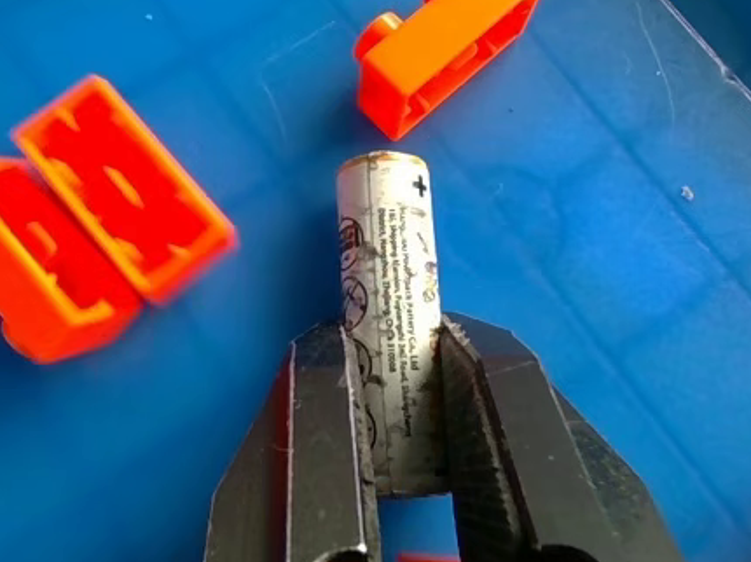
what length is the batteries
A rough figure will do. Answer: 48 mm.
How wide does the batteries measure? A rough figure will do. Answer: 13 mm.
